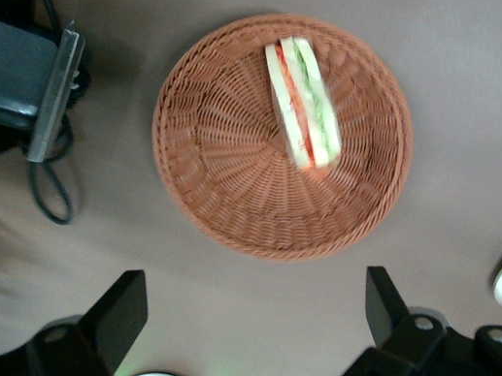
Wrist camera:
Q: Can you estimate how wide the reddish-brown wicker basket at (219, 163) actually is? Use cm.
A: 28.8 cm.
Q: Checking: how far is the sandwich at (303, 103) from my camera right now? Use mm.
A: 363 mm.
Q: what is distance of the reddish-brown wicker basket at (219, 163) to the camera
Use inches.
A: 18.8 in.
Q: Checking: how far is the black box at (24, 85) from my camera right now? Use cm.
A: 40.1 cm.
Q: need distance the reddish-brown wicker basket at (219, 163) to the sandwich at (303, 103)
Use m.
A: 0.169 m.
